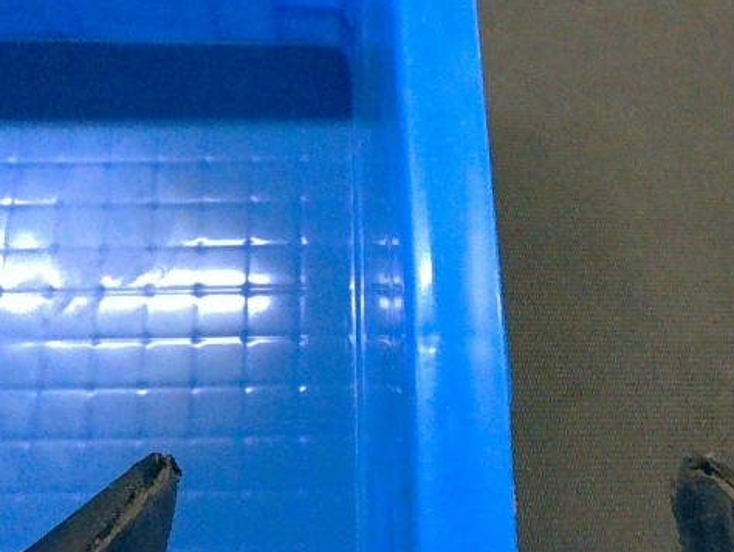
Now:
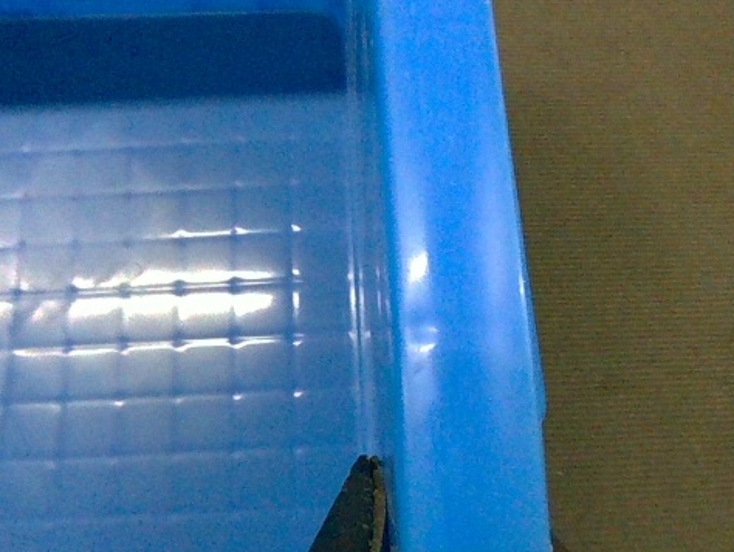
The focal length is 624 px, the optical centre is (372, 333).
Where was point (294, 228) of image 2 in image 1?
[304, 241]
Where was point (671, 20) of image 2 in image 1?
[643, 69]
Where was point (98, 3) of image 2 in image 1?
[131, 33]
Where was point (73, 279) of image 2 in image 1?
[102, 279]
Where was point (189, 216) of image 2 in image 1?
[208, 226]
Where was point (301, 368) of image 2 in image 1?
[306, 366]
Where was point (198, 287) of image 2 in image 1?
[215, 290]
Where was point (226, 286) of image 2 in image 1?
[240, 290]
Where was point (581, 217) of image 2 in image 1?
[556, 243]
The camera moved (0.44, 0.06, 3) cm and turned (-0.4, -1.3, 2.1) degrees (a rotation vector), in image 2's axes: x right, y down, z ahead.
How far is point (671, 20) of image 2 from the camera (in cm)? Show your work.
Match in image 1: (643, 69)
Lens distortion: small
With the camera's turn undone = (643, 69) rotated by (0.4, 1.3, -2.1) degrees = (651, 51)
Shift in y = 51 - 20 = 31 px
Pixels from centre = 51 - 333 = -282 px
Depth = (focal length × move down - pixels from centre × move ahead) / shift = (624 × 0.06 - (-282) × 3) / 31 = (37.44 - (-846)) / 31 = 883.44 / 31 = 28.5 cm
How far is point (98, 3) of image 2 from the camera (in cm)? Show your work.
Match in image 1: (131, 33)
Lens distortion: small
With the camera's turn undone = (131, 33) rotated by (0.4, 1.3, -2.1) degrees = (136, 39)
Shift in x = 136 - 98 = 38 px
Pixels from centre = 136 - 372 = -236 px
Depth = (focal length × move right - pixels from centre × move ahead) / shift = (624 × 0.44 - (-236) × 3) / 38 = (274.56 - (-708)) / 38 = 982.56 / 38 = 25.9 cm
